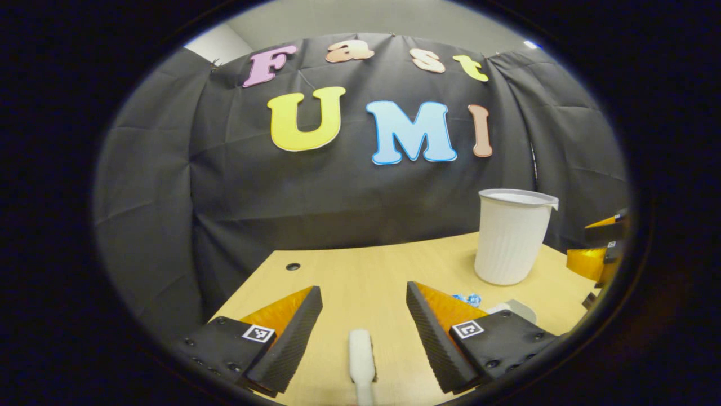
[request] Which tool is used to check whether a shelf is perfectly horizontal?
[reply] A spirit level
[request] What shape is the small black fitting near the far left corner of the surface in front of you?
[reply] Round or oval
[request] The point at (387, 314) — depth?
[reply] 34.3 centimetres
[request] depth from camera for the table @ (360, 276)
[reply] 51.6 centimetres
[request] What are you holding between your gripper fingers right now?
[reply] The gripper is open and isn't holding anything.
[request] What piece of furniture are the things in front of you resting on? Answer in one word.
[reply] Table
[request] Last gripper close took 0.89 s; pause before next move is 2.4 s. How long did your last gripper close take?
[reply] The last gripper close took 0.89 s.
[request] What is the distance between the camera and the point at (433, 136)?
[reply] 70.5 centimetres
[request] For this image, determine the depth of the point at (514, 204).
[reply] 30.5 centimetres
